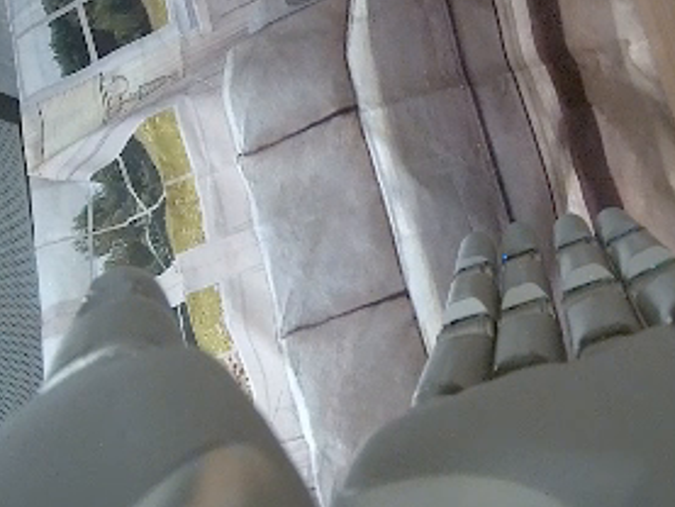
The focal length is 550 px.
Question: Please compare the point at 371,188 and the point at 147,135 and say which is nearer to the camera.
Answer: The point at 371,188

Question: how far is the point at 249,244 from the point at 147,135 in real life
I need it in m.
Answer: Roughly 0.181 m

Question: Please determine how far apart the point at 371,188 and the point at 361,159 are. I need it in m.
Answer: Roughly 0.030 m

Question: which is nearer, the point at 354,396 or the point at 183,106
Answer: The point at 354,396

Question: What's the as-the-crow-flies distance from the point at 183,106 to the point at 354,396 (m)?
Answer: Roughly 0.358 m

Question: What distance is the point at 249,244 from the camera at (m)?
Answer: Roughly 0.636 m

